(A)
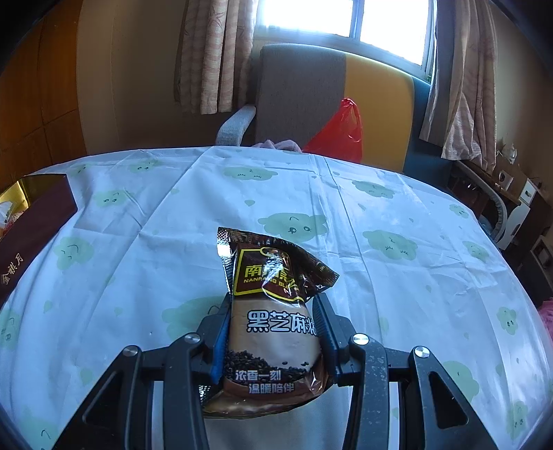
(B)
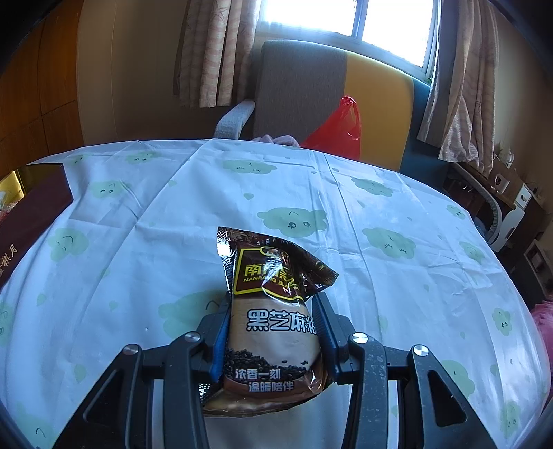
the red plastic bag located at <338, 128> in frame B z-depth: 0.506 metres
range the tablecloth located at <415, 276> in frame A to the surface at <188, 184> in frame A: 0.273 metres
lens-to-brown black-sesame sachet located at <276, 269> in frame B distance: 0.113 metres
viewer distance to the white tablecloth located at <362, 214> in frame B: 0.226 metres
